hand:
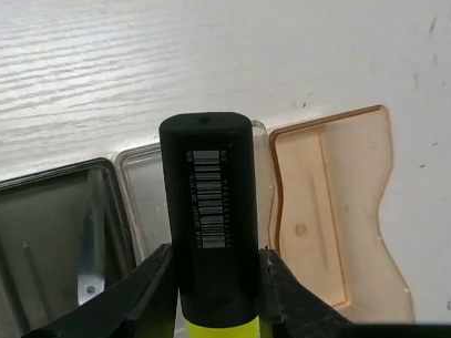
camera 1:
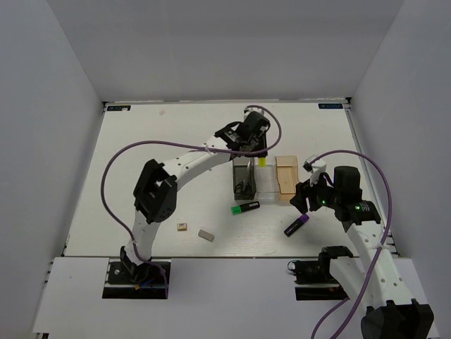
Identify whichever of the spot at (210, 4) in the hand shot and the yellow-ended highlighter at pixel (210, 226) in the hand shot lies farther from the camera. I think the spot at (210, 4) in the hand shot.
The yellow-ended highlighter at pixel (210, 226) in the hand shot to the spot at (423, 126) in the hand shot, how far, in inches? Best guess: 11.1 in.
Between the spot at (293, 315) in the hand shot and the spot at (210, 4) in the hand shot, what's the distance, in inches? Best guess: 9.6 in.
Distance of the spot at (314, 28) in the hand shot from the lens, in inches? Roughly 12.3 in.
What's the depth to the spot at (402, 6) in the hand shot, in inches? It's about 13.2 in away.
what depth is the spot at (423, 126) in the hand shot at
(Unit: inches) 13.8 in from the camera.
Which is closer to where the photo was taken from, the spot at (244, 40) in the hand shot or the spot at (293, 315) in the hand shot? The spot at (293, 315) in the hand shot is nearer.
